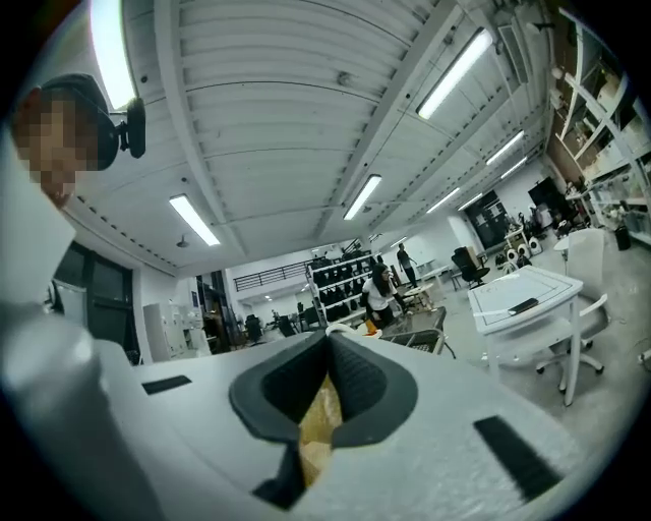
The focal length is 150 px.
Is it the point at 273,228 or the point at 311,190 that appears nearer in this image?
the point at 311,190

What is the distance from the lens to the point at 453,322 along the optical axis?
211.4 cm

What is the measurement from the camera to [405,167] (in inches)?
101.90

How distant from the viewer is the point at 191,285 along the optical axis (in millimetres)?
3676

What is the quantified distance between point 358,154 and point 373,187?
0.604 metres

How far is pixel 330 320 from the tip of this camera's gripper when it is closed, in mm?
3375

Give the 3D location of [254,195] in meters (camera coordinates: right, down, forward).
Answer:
(-1.097, -0.921, 2.121)

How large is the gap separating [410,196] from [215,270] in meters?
5.241

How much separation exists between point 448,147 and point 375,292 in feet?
10.334

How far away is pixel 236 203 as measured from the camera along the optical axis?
2094mm

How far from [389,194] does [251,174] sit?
307.8 cm

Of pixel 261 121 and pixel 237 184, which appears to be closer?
pixel 261 121

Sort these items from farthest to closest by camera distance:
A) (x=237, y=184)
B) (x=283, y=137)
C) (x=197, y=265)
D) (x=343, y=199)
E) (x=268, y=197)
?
1. (x=197, y=265)
2. (x=343, y=199)
3. (x=268, y=197)
4. (x=237, y=184)
5. (x=283, y=137)

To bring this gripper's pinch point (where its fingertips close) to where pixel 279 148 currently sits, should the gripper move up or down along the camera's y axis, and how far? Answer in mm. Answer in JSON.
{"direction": "up", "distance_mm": 1330}

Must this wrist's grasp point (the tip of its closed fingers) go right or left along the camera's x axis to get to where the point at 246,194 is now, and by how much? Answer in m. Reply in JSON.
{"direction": "left", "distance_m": 1.184}

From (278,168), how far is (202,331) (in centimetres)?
379.9

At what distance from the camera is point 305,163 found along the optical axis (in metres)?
1.905

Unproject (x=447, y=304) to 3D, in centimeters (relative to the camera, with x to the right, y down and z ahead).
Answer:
(289.6, 117.1, 303.2)

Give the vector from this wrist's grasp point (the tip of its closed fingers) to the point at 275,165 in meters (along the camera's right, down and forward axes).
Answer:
(-0.661, -1.231, 1.652)

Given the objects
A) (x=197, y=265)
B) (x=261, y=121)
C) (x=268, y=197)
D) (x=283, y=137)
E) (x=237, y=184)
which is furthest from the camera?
(x=197, y=265)

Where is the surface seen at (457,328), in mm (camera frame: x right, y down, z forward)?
(2086, 1152, 1868)

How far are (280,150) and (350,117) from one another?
0.916m

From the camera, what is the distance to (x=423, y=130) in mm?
1746

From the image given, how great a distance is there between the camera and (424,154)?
2.300m

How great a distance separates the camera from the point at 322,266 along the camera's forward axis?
3663 mm

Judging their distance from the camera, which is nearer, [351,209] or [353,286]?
[351,209]

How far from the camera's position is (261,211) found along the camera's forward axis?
2.521m
